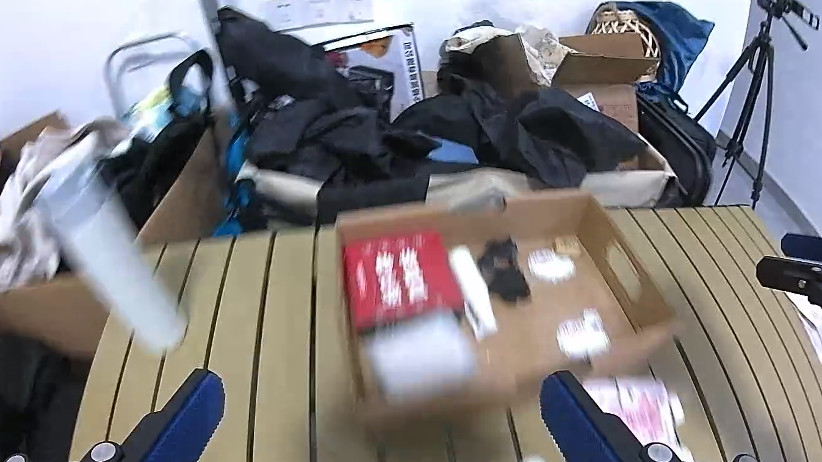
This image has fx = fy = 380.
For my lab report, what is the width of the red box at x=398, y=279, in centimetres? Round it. Around 11 centimetres across.
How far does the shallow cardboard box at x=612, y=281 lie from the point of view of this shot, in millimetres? I'd say 381 millimetres.
